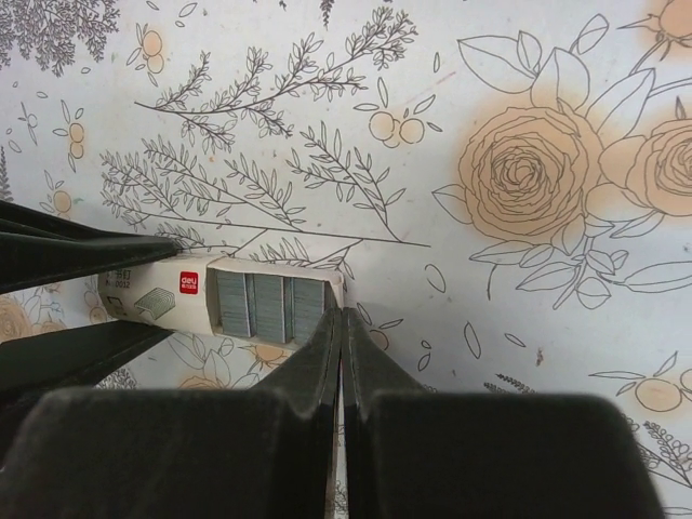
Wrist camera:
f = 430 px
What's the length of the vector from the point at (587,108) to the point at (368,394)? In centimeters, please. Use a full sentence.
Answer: In the real scene, the point at (587,108) and the point at (368,394) are separated by 10.2 centimeters, point to point.
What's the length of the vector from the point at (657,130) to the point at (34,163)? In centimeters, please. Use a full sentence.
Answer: In the real scene, the point at (657,130) and the point at (34,163) are separated by 26.2 centimeters, point to point.
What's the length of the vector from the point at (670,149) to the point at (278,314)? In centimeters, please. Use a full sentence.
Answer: In the real scene, the point at (670,149) and the point at (278,314) are separated by 13.1 centimeters, point to point.
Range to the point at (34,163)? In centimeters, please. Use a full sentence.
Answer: Relative to the camera, the point at (34,163) sits at a depth of 21.2 centimeters.
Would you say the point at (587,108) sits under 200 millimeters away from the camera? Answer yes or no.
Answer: yes
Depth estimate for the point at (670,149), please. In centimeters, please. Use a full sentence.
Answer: The distance between the lens and the point at (670,149) is 11.3 centimeters.
